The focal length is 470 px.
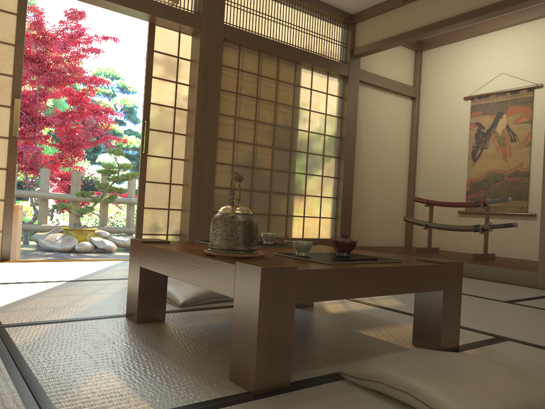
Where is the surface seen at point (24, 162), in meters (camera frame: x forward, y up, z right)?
(6.58, 0.59, -3.45)

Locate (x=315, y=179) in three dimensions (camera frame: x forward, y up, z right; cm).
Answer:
(564, 30, 52)

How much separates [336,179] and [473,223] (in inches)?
71.4

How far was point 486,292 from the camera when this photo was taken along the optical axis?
349 centimetres

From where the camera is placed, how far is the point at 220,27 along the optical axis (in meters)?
4.70

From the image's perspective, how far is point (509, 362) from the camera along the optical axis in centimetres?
174

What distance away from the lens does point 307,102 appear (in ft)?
18.1

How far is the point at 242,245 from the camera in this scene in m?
1.61

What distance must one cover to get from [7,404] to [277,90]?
4.52 meters

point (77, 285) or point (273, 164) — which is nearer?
point (77, 285)

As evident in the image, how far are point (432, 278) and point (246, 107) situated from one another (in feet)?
11.8

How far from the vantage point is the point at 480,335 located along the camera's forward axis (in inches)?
84.0

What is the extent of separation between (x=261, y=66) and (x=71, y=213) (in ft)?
9.98

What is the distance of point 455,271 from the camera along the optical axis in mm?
1862

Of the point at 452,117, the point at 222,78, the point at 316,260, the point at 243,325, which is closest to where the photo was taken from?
the point at 243,325

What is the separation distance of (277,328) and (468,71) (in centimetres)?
576

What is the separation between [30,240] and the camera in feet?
31.3

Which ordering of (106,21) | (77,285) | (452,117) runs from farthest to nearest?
(106,21) → (452,117) → (77,285)

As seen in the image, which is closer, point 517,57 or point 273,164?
point 273,164

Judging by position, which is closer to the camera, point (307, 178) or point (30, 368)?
point (30, 368)

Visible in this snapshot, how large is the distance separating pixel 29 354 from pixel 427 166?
5861 mm

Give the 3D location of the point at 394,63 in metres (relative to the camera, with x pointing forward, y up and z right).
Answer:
(6.42, 1.92, 1.65)

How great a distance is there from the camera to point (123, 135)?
10.5 meters
